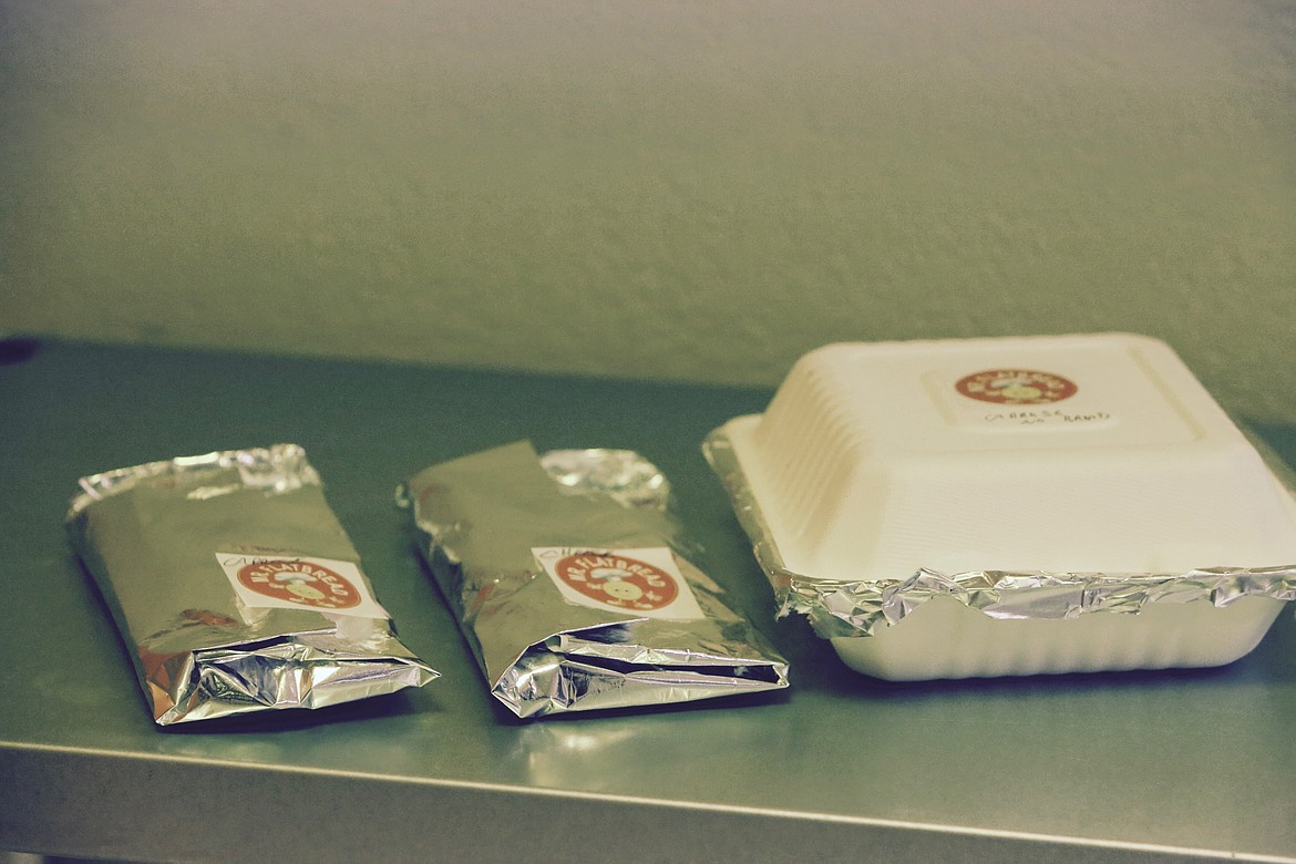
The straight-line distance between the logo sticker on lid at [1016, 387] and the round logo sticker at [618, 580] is 19 cm.
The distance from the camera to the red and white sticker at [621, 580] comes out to 88 cm.
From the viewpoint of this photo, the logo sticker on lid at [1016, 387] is 93 cm away.
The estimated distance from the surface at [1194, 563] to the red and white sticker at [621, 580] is 22 cm.
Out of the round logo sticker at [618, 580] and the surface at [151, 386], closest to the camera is the round logo sticker at [618, 580].
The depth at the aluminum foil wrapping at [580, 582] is 87 cm.
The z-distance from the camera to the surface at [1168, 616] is 85 cm.
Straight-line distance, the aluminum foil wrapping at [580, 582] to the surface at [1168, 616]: 22 cm.
